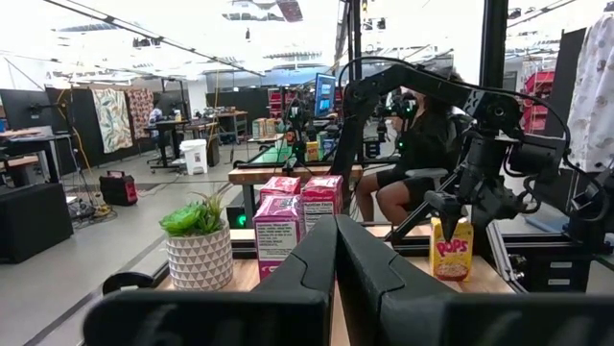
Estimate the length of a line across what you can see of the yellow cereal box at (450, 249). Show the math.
True size ≈ 7.7 cm
Edges: (430, 248), (471, 250)
Size in pixels = √((471 − 430)² + (250 − 248)²) = 41 px
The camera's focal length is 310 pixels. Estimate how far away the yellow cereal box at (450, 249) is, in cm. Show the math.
Depth = focal length × true size ÷ size in pixels = 310 × 7.7 ÷ 41 = 58.2 cm
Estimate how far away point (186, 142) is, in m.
5.483
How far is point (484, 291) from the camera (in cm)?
62.2
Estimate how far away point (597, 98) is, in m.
2.637
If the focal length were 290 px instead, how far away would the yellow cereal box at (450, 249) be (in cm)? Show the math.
Depth = focal length × true size ÷ size in pixels = 290 × 7.7 ÷ 41 = 54.5 cm
